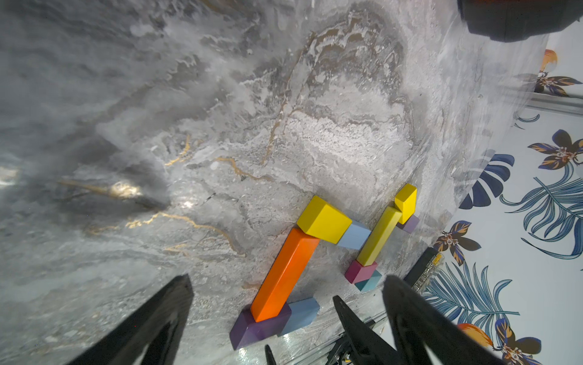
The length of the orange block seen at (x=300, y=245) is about 9.2 centimetres.
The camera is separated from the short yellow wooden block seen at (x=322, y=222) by 18.0 centimetres.
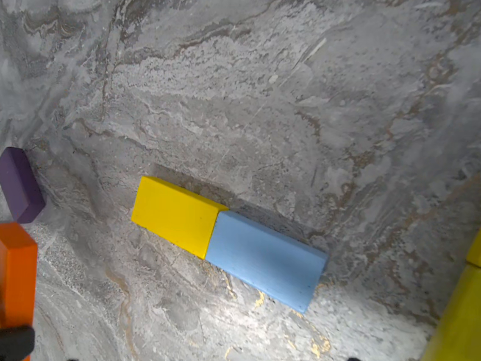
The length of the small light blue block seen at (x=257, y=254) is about 6.0 centimetres.
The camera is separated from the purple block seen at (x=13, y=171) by 25.6 centimetres.
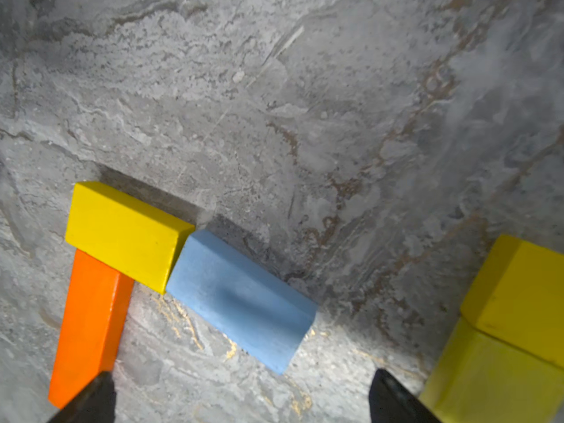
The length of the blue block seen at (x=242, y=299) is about 5.9 centimetres.
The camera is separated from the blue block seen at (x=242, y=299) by 12.1 centimetres.
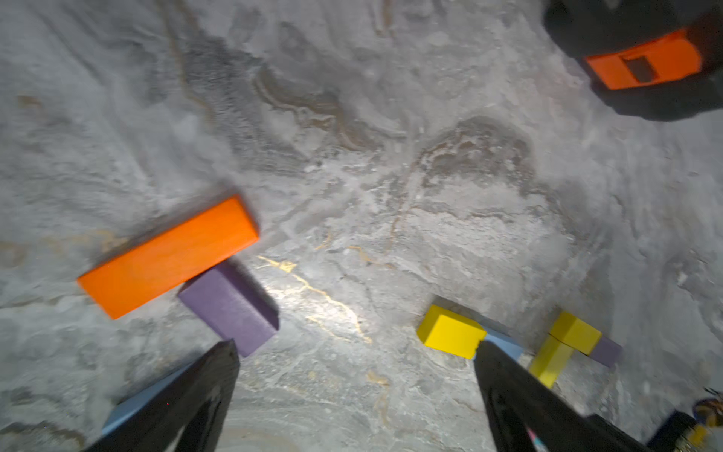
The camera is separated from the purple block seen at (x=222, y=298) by 15.7 centimetres.
